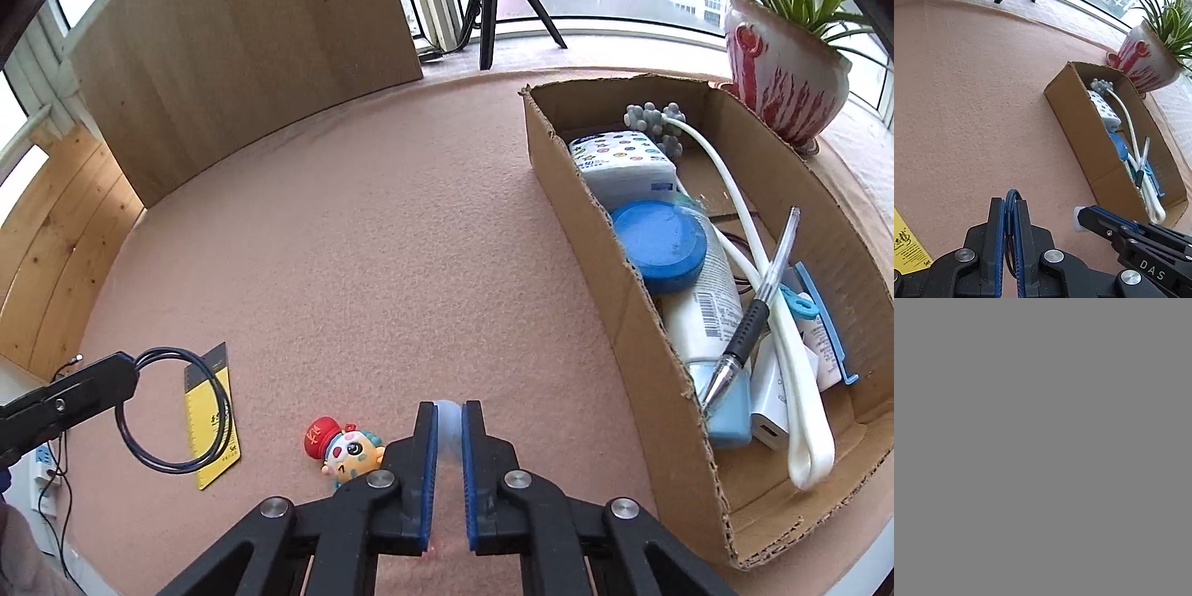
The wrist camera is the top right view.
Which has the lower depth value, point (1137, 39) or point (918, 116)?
Point (918, 116)
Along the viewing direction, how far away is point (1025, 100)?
Approximately 331 millimeters
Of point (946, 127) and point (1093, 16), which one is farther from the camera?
Point (1093, 16)
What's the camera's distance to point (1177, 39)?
Approximately 460 millimeters
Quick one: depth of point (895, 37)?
Approximately 245 millimeters
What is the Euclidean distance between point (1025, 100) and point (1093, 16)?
Approximately 635 millimeters
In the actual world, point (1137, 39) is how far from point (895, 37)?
Approximately 481 millimeters
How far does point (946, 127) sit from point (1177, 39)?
Approximately 508 millimeters
